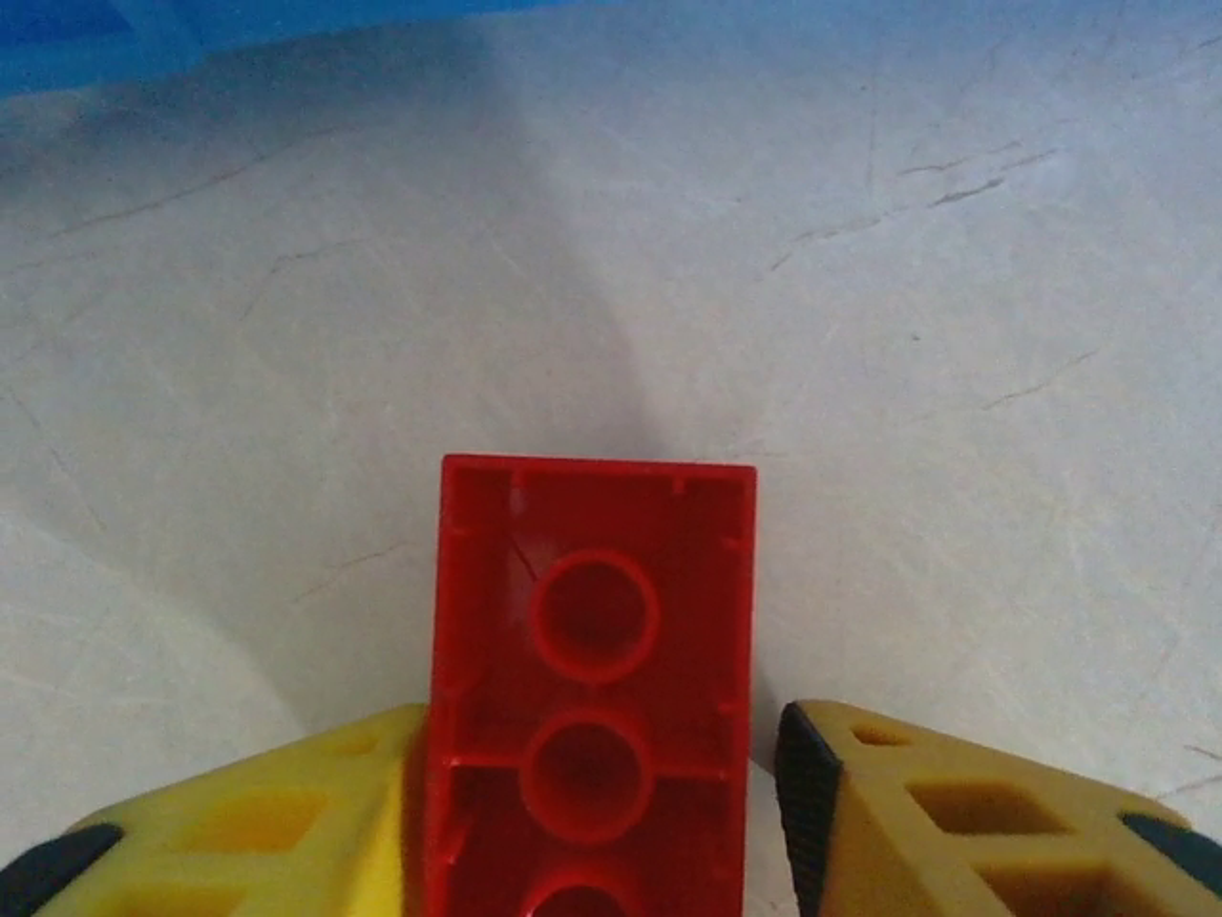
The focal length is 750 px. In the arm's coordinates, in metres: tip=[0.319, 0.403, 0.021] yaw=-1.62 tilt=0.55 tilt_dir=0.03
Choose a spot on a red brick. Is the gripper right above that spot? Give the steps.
Red brick: pixel (589, 574)
Going straight down, the gripper lands at: (614, 744)
Offset right in the picture ≈ -0.002 m
Offset up in the picture ≈ 0.022 m
Picture right, in the arm's axes = (cos(yaw), sin(yaw)) = (cos(-1.62), sin(-1.62)) = (-0.049, -0.999)
Picture up, in the arm's axes = (-sin(yaw), cos(yaw)) = (0.999, -0.049)
Move = offset right · picture right + offset up · picture up = -0.002 · (-0.049, -0.999) + 0.022 · (0.999, -0.049) = (0.022, 0.001) m
Goal = tip + move = (0.319, 0.403) + (0.022, 0.001) = (0.341, 0.404) m
Length of the move = √(0.022² + 0.001²) = 0.022 m
Lined up (within 0.02 m)? 0.022 ≥ 0.02, so no
